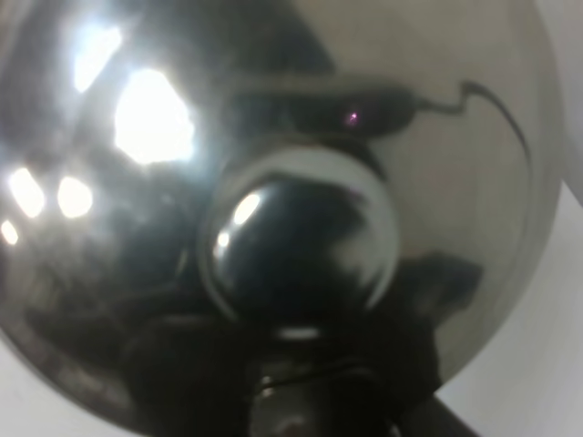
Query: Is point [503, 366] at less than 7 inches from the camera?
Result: No
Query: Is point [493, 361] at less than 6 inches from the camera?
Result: No
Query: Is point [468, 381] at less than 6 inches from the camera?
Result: No
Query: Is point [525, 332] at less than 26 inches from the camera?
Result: Yes
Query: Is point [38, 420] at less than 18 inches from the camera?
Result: Yes
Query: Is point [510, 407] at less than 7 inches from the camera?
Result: No
